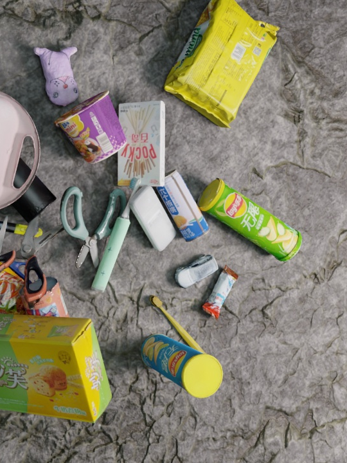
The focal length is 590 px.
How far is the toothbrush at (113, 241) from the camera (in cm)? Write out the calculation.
Opposite edges: (139, 178), (96, 291)
True size parallel to the image plane ≈ 22.2 cm
Apparent size = √((139 - 96)² + (291 - 178)²) = 121 px
Distance = focal length · true size / apparent size = 590 · 22.2 / 121 = 108.2 cm
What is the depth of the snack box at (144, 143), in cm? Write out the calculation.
Opposite edges: (141, 101), (141, 185)
True size parallel to the image plane ≈ 15.7 cm
Apparent size = 185 - 101 = 84 px
Distance = focal length · true size / apparent size = 590 · 15.7 / 84 = 110.3 cm
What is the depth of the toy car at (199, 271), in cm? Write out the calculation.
Opposite edges: (176, 281), (216, 260)
True size parallel to the image plane ≈ 8.9 cm
Apparent size = √((216 - 176)² + (281 - 260)²) = 45 px
Distance = focal length · true size / apparent size = 590 · 8.9 / 45 = 116.7 cm
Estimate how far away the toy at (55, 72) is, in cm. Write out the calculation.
Opposite edges: (65, 48), (64, 106)
True size parallel to the image plane ≈ 10.6 cm
Apparent size = √((65 - 64)² + (106 - 48)²) = 58 px
Distance = focal length · true size / apparent size = 590 · 10.6 / 58 = 107.8 cm
